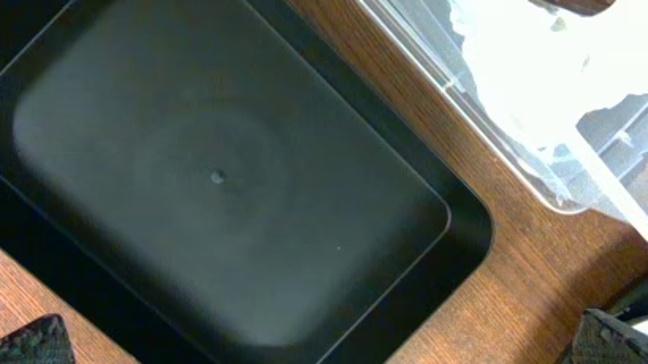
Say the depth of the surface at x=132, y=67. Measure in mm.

Roughly 286 mm

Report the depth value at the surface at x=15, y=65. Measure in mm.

Roughly 278 mm

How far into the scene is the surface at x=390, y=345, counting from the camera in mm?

Roughly 297 mm

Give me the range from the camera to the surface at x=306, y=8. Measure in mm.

Roughly 294 mm

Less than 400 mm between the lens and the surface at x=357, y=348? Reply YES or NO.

YES

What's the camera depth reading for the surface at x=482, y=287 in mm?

Roughly 333 mm

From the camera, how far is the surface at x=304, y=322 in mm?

Roughly 320 mm

